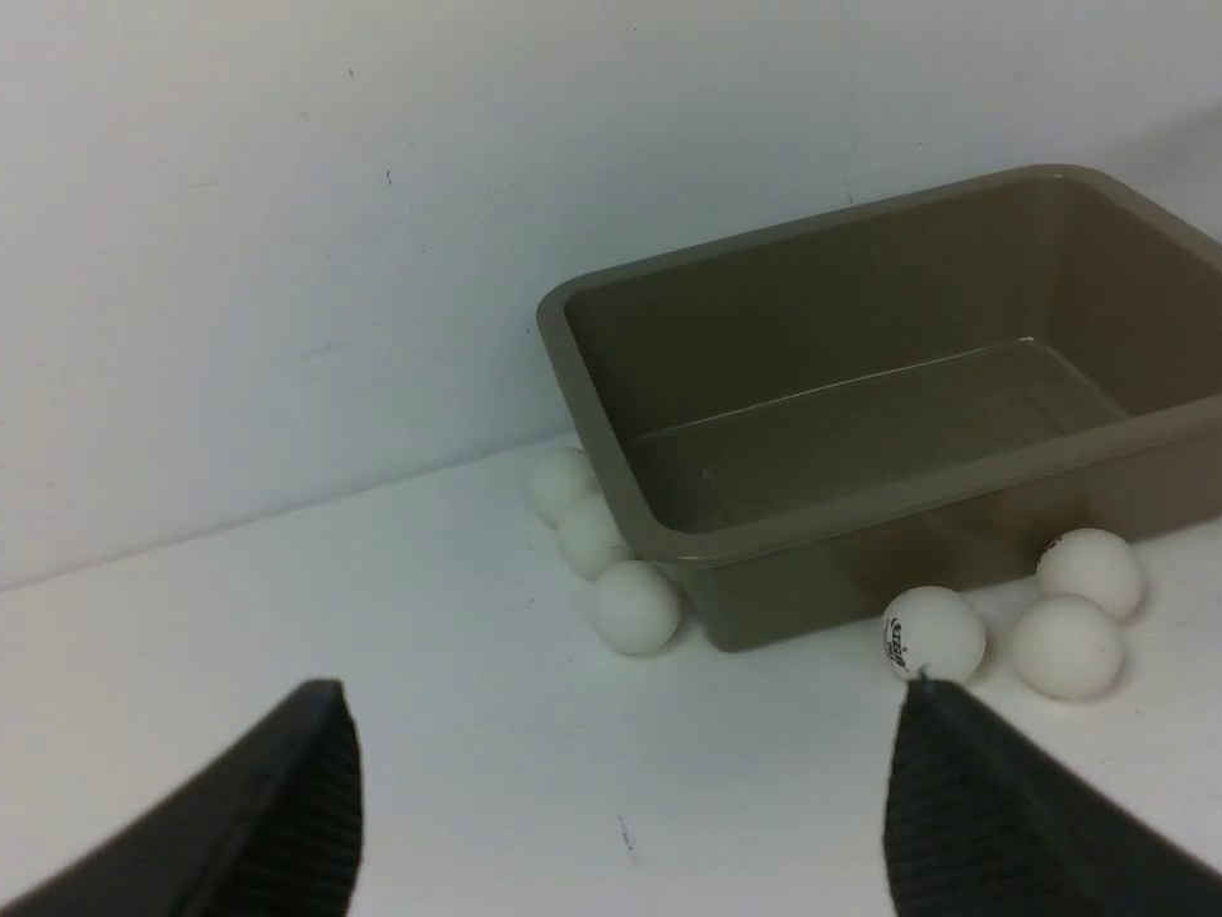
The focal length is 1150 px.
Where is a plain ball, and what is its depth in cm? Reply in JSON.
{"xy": [1068, 641], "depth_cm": 45.1}
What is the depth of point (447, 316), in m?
0.602
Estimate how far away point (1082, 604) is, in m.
0.464
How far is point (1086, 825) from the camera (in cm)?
8.6
